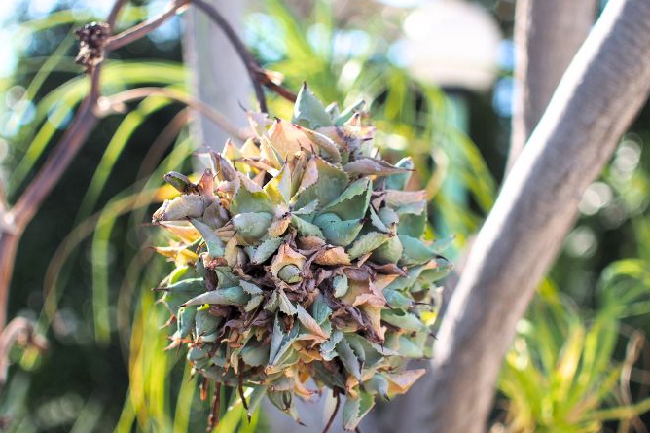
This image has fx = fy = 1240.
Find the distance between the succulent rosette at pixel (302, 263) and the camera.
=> 0.555 m
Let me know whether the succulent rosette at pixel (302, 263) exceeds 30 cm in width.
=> No
